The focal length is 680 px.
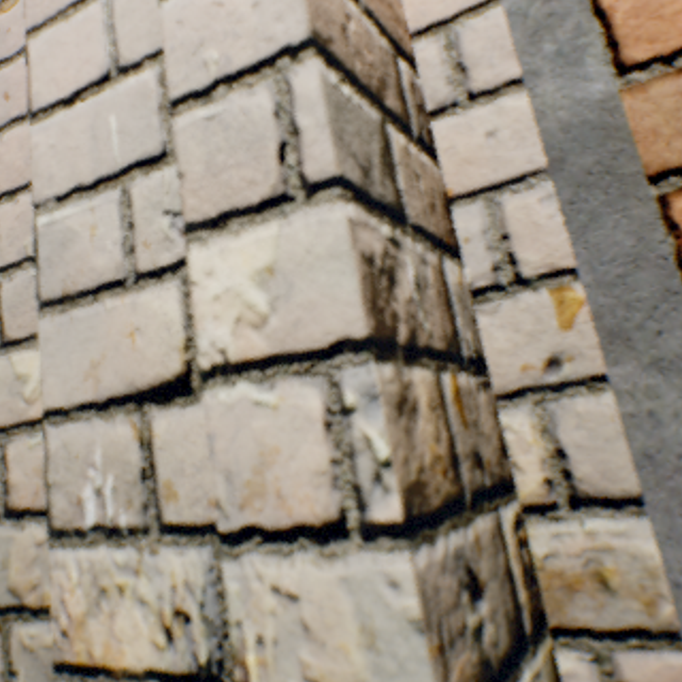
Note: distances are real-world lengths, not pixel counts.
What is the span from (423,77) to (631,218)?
234 mm

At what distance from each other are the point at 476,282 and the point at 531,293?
0.05m

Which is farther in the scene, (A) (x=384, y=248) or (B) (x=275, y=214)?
(A) (x=384, y=248)

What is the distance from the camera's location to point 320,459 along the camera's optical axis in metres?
0.39

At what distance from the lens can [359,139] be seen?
448mm

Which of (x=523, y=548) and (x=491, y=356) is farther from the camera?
(x=491, y=356)

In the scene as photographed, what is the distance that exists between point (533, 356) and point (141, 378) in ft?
1.05

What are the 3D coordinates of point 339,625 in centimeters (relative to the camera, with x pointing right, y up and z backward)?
(0, -14, -38)

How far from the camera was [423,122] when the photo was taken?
62cm

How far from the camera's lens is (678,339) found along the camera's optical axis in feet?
1.77

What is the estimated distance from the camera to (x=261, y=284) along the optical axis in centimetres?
42

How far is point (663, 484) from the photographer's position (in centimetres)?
54

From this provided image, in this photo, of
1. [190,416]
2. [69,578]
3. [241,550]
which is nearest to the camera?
[241,550]

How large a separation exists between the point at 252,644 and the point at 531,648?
221 mm

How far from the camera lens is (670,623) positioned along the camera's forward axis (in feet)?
1.83

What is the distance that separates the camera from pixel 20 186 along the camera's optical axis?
0.75 metres

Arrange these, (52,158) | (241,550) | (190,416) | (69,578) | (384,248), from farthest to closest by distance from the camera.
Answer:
(52,158)
(69,578)
(190,416)
(384,248)
(241,550)

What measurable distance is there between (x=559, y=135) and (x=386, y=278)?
24 centimetres

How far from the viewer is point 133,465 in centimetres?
52

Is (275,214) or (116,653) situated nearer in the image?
(275,214)

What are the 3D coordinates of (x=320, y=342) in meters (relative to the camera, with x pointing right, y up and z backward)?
(-0.01, 0.00, -0.40)

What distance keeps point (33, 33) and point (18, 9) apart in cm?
23

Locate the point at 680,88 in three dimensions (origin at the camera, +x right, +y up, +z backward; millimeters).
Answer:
(271, 210, -586)
